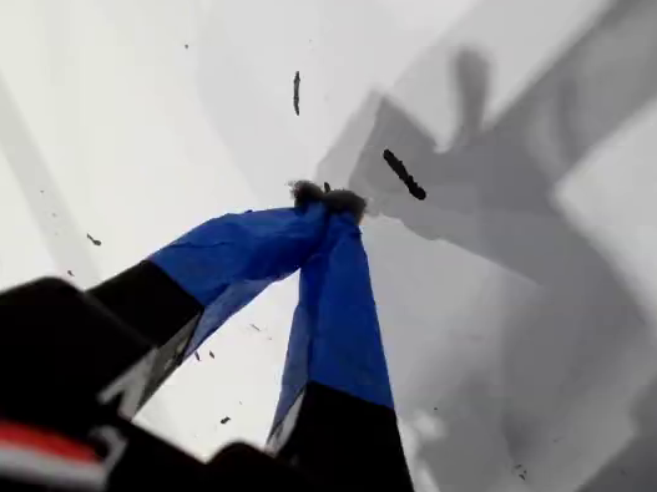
If you measured from the camera, would the point at column 405, row 371 or the point at column 610, row 152 be closer?
A. the point at column 610, row 152 B. the point at column 405, row 371
A
distance camera the point at column 109, row 49
A. 4 inches B. 9 inches C. 6 inches
B
I'd like to know the distance between the point at column 405, row 371 and the point at column 495, row 370.
A. 2 inches B. 1 inch
B
Depth to the point at column 530, row 71, please.
A. 5 inches B. 3 inches
A
the camera and the point at column 495, row 370 more than 14 inches apart?
A. No B. Yes
A
